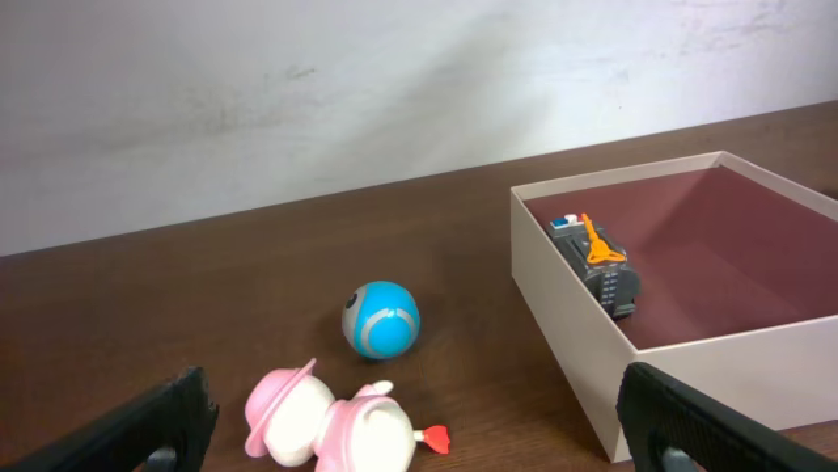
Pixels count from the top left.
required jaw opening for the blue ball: 55 millimeters
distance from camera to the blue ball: 302 millimeters
